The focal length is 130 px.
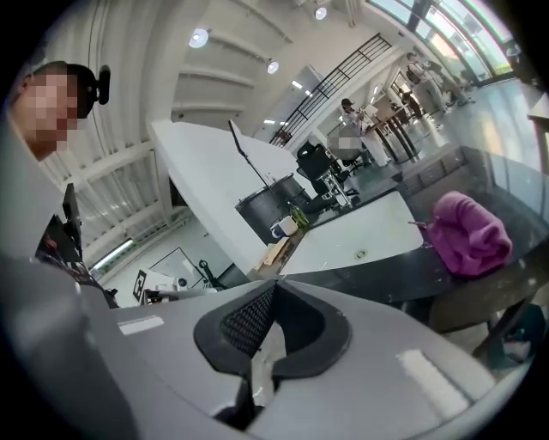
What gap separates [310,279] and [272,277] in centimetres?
19.0

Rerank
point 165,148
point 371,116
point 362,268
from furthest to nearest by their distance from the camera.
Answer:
point 371,116, point 165,148, point 362,268

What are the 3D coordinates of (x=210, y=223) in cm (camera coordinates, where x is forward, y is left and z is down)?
(112.2, 59.9, 6.4)

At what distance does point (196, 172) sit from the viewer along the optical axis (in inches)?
42.89

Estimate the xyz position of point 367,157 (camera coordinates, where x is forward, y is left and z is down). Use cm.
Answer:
(288.5, -248.4, -159.7)

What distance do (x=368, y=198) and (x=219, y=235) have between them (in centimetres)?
114.8

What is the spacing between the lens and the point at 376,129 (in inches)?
68.46

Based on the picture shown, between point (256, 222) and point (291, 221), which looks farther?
point (256, 222)

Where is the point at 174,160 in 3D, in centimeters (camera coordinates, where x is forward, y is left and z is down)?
(99.0, 95.8, -53.8)

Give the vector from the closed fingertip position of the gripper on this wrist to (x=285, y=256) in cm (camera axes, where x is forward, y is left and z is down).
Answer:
(43.2, -4.9, 11.6)

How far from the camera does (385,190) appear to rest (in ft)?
1.254

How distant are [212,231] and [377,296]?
1325mm

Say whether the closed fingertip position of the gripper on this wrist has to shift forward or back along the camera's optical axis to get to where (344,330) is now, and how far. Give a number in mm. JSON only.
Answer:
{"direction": "back", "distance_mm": 65}

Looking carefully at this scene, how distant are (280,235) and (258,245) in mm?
436

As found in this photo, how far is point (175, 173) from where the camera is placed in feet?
3.497

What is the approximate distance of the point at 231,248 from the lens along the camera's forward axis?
1.135 metres

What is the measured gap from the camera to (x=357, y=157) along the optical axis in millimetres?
3070

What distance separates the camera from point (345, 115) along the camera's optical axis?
195.8 centimetres

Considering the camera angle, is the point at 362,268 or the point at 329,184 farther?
the point at 329,184

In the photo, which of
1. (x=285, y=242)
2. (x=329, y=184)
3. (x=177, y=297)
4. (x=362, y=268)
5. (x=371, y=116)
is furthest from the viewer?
(x=371, y=116)

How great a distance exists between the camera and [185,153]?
1.084 meters

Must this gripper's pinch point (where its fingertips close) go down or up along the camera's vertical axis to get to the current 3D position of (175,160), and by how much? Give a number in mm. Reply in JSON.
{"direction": "up", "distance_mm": 593}

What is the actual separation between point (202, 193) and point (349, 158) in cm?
378.7

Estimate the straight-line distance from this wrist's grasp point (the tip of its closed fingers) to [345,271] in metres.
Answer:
0.211

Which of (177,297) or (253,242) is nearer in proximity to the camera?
(177,297)

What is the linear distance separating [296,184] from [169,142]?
198.9 cm

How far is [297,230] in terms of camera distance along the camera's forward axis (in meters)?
0.737
